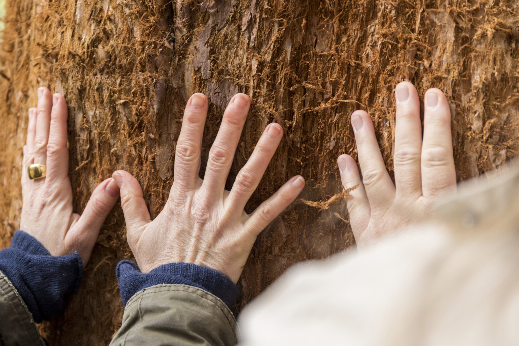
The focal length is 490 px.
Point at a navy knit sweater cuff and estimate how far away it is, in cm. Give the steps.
Location: (174, 277)
Endpoints: (116, 274), (235, 284)
Apparent span = sqrt((235 - 116)**2 + (284 - 274)**2) = 119 px
True span ~ 10.5 cm
Depth = focal length * true span / apparent span = 490 * 10.5 / 119 = 43.2 cm
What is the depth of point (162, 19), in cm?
45.3
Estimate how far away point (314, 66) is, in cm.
44.5
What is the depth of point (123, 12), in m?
0.457
